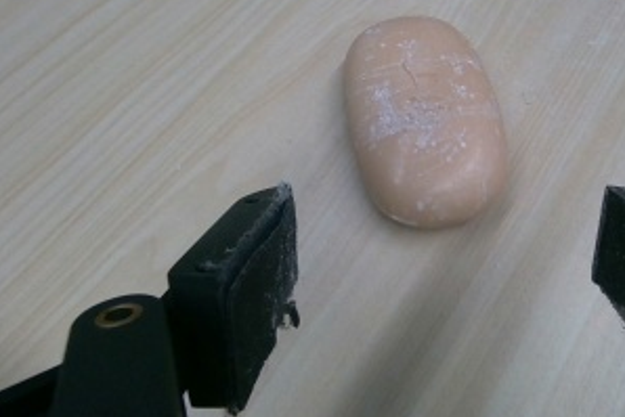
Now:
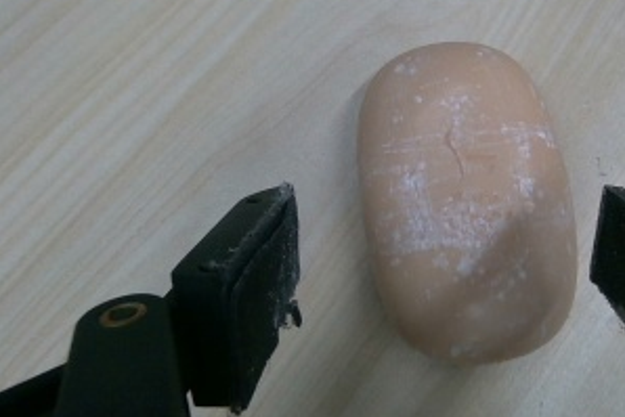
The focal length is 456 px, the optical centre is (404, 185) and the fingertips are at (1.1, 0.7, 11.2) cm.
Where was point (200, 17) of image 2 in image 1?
[226, 27]
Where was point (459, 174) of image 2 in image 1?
[413, 86]
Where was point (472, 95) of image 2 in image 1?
[419, 39]
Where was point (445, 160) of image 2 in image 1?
[403, 78]
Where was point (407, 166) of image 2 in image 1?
[377, 85]
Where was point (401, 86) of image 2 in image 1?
[371, 40]
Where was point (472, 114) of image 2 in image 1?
[420, 50]
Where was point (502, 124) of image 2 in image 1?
[441, 54]
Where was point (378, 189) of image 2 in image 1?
[357, 103]
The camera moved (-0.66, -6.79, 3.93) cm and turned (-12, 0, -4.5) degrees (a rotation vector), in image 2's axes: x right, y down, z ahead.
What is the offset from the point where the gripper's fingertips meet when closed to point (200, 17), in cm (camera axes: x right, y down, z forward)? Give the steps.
Match in image 1: (226, 27)
Lens distortion: small
With the camera's turn undone = (226, 27) rotated by (12, 0, 4.5) degrees = (225, -106)
Parallax in y = -106 - 17 = -123 px
Pixels from centre = -106 - 185 = -291 px
Depth = (focal length · move down - pixels from centre · move ahead) / parallax = (456 · (-6.79) - (-291) · 3.93) / (-123) = (-3096.24 - (-1143.63)) / (-123) = -1952.61 / (-123) = 15.9 cm
Right of the camera = (x - centre x) · depth / focal length = (200 - 404) · 15.9 / 456 = -7.1 cm
Down from the camera = (y - centre y) · depth / focal length = (17 - 185) · 15.9 / 456 = -5.9 cm
Offset = (right, down, depth) - fingertips = (-7.1, -5.9, 15.9) - (1.1, 0.7, 11.2) = (-8.2, -6.6, 4.7) cm
Between the fingers? no
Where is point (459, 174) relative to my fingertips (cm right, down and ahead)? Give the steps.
Match in image 1: (413, 86)
Lens distortion: small
With the camera's turn undone = (413, 86) rotated by (12, 0, 4.5) degrees = (426, -19)
Parallax in y = -19 - 174 = -193 px
Pixels from centre = -19 - 185 = -204 px
Depth = (focal length · move down - pixels from centre · move ahead) / parallax = (456 · (-6.79) - (-204) · 3.93) / (-193) = (-3096.24 - (-801.72)) / (-193) = -2294.52 / (-193) = 11.9 cm
Right of the camera = (x - centre x) · depth / focal length = (459 - 404) · 11.9 / 456 = 1.4 cm
Down from the camera = (y - centre y) · depth / focal length = (174 - 185) · 11.9 / 456 = -0.3 cm
Offset = (right, down, depth) - fingertips = (1.4, -0.3, 11.9) - (1.1, 0.7, 11.2) = (0.3, -1.0, 0.7) cm
Between the fingers? maybe
